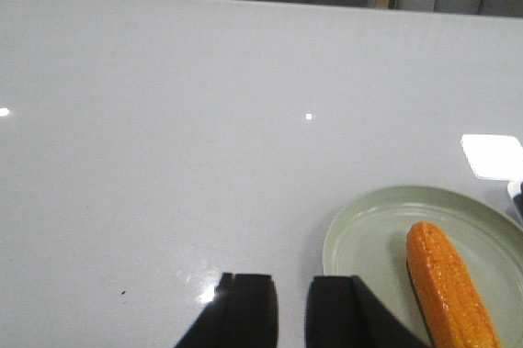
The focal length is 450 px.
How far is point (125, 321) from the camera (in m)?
0.35
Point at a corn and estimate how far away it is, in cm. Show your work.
Pixel: (458, 320)
Edges: (423, 312), (477, 291)
Size in the image = √((477 − 423)² + (312 − 291)²) = 58 px
True size ≈ 4.3 cm
Distance = focal length × true size ÷ size in the image = 450 × 4.3 ÷ 58 = 33.4 cm
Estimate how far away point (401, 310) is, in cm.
37.0
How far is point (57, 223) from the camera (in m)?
0.41
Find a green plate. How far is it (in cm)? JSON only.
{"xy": [516, 279], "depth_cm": 39.9}
